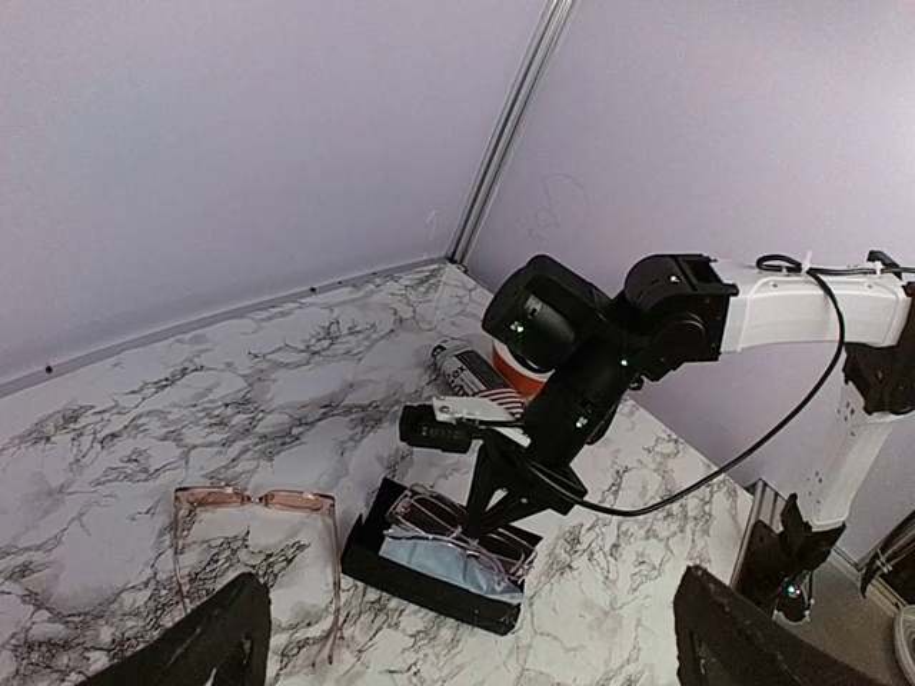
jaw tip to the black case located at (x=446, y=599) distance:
0.330 m
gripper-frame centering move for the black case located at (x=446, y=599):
left: 0.019 m and down: 0.265 m
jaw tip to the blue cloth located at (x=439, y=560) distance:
0.341 m
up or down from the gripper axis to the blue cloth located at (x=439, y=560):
down
